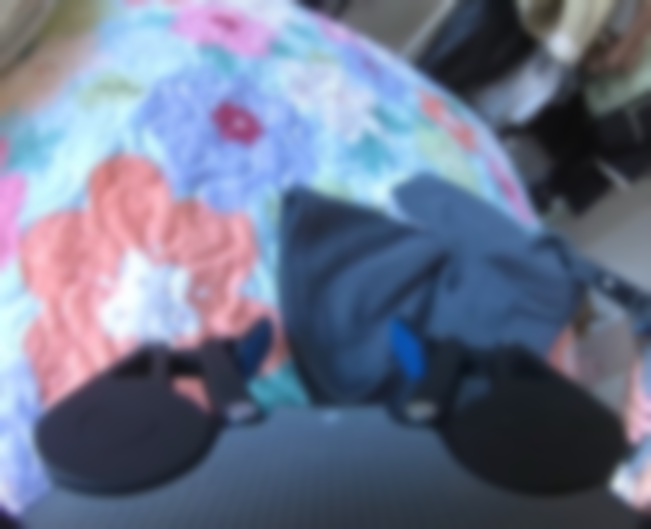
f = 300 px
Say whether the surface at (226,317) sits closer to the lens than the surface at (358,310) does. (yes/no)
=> yes
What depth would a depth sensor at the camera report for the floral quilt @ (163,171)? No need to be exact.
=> 0.17 m
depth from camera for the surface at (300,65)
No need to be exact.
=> 0.33 m
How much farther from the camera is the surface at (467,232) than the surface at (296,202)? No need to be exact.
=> 0.05 m
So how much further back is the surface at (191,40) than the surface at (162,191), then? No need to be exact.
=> 0.08 m
